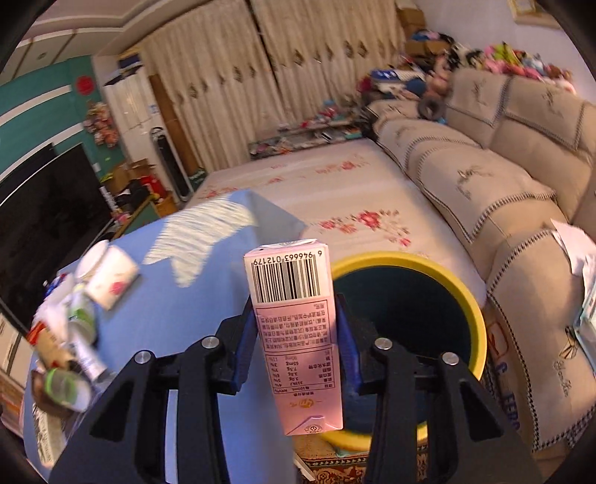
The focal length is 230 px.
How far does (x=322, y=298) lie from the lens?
0.336ft

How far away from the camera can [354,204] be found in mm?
1230

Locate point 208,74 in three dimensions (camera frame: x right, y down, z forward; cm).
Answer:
(-98.6, -191.8, 192.9)

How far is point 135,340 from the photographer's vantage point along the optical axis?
209 mm

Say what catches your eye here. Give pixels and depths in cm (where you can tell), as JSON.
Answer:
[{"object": "sofa", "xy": [503, 179]}, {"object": "blue table", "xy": [209, 283], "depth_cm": 25.4}, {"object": "yellow-rimmed bin", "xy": [468, 298], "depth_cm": 19.9}]

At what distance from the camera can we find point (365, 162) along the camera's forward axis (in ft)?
5.311

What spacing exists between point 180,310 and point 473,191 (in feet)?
3.112

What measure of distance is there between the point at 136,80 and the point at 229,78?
3.586 feet

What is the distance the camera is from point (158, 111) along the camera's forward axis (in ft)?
6.242

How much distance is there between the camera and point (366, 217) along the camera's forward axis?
1.121m

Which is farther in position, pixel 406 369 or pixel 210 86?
pixel 210 86

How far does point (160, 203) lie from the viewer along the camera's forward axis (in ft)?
6.685

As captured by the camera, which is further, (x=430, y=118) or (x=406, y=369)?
(x=430, y=118)

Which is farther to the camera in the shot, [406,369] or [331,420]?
[331,420]

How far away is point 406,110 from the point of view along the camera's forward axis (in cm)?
145.2

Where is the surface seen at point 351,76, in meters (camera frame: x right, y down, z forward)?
(0.607, -1.829, 1.958)

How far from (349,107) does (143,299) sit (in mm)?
2628

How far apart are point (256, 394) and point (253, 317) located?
0.104 m
